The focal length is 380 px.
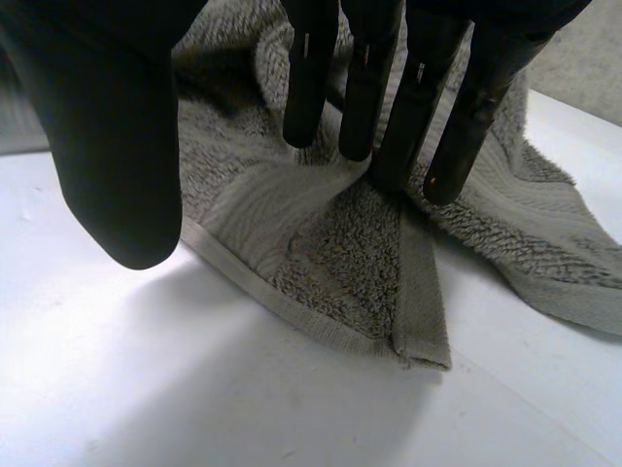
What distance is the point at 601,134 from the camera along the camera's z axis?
44.2cm

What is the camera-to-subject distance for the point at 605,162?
359mm

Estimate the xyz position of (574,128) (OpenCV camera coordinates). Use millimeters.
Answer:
(304, -115, 431)

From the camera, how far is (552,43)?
0.518m

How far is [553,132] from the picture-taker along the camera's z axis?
1.283ft

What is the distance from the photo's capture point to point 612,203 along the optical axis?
11.12 inches

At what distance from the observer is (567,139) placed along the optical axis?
1.262ft

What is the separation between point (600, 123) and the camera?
1.609 ft

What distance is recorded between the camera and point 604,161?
357mm

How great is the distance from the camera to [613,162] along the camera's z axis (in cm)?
36.4
